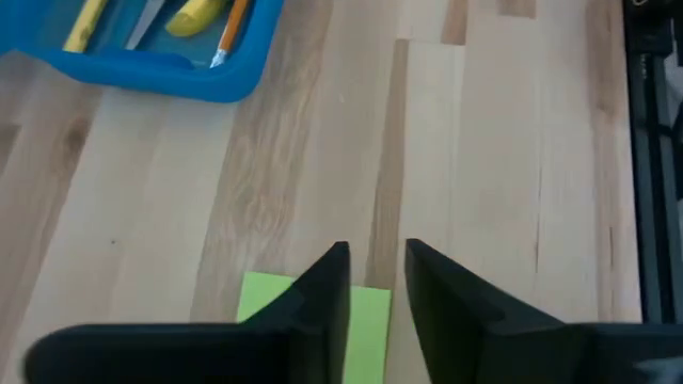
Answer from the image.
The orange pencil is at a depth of 21.1 cm.
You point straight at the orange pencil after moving 8.2 cm to the left and 7.7 cm up.
